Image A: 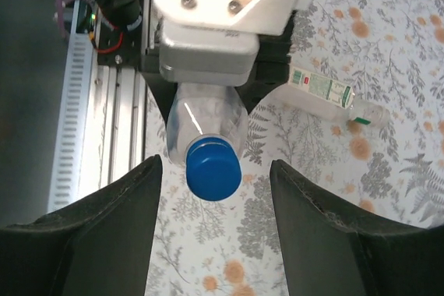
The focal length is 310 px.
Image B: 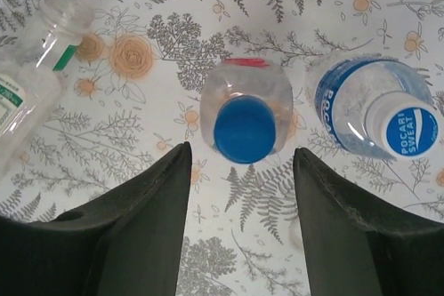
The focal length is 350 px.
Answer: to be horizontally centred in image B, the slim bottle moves right.
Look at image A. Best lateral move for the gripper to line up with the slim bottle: right.
